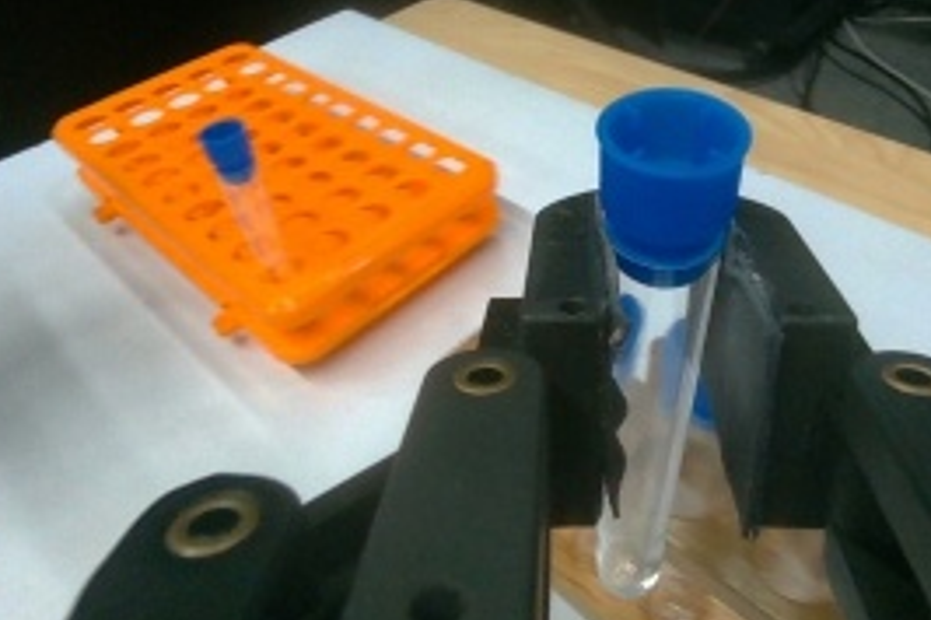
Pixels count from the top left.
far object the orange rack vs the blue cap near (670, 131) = the orange rack
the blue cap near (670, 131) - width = 13mm
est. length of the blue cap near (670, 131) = 19mm
